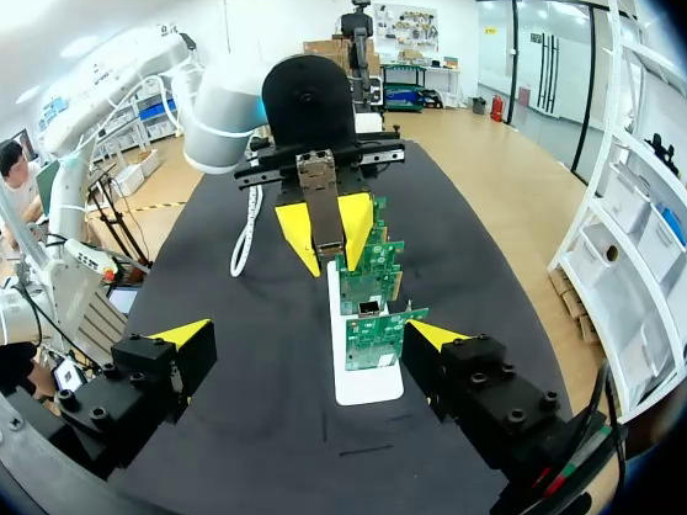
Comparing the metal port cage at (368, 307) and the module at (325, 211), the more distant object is the metal port cage.
